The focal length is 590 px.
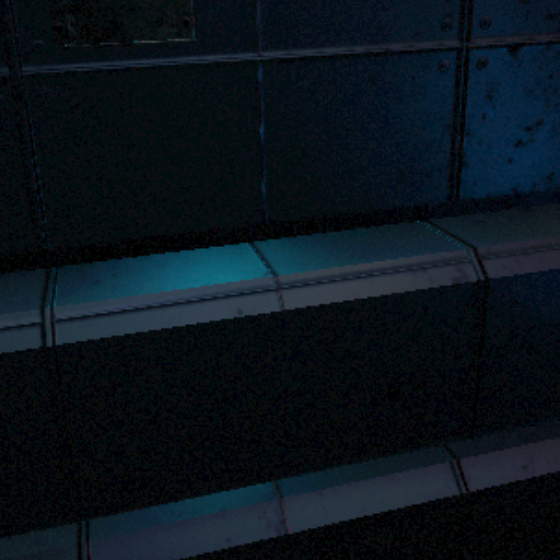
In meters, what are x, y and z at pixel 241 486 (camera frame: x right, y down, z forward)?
(-0.15, 0.73, 2.25)

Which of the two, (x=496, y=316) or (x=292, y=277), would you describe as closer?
(x=292, y=277)

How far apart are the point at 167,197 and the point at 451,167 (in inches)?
41.8

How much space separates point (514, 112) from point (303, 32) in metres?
0.89

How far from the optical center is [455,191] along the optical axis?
7.48ft

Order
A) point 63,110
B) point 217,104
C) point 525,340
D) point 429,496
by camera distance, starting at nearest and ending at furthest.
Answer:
point 63,110 < point 217,104 < point 525,340 < point 429,496

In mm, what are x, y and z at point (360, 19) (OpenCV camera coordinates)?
(267, -869, 1906)

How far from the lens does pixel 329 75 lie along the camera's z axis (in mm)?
1949

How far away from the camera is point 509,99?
2.19 meters

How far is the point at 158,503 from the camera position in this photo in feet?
7.12

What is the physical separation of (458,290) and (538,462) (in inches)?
39.3

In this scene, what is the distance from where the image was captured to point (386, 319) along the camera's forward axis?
2150 mm

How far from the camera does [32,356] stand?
181 centimetres

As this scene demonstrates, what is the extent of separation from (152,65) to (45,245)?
0.68m

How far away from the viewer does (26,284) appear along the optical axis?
2.01 meters

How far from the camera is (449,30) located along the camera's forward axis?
6.61 feet

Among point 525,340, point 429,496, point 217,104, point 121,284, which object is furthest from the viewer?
point 429,496

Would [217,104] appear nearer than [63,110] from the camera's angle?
No

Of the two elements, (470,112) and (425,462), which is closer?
(470,112)

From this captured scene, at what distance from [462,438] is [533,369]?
38cm

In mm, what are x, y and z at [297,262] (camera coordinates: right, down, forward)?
(58, -72, 2153)

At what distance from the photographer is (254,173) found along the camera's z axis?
2.01 m

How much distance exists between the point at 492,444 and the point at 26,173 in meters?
2.20
